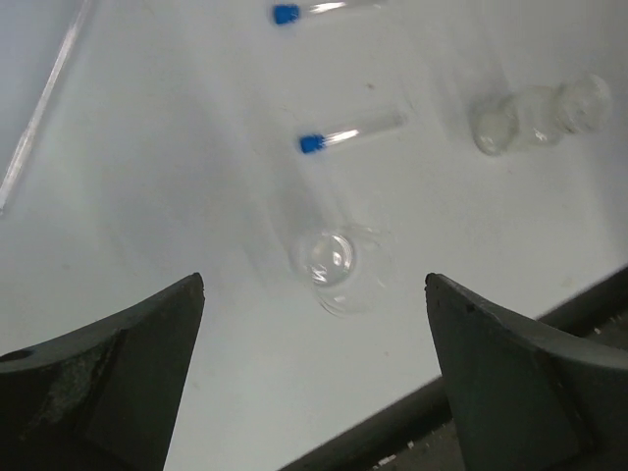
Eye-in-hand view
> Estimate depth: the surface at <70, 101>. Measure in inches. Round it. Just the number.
10
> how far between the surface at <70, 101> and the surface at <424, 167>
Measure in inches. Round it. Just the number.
10
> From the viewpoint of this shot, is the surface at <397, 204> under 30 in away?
Yes
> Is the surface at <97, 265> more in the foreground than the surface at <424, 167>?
Yes
